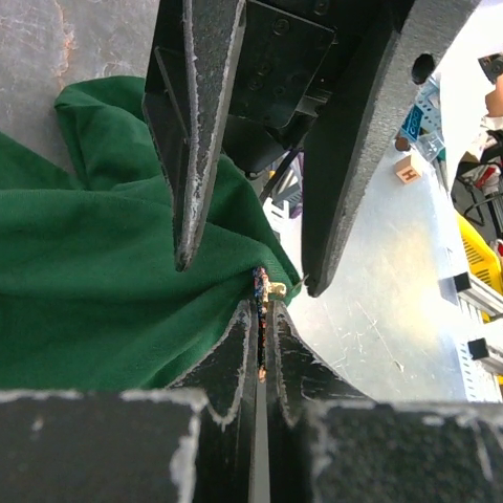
Find the left/right offset of the green fabric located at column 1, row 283 relative to the tips of the gripper.
Answer:
0.130 metres left.
What advance is still needed to bring the fingertips level with the green fabric?
Answer:
About 0.050 metres.
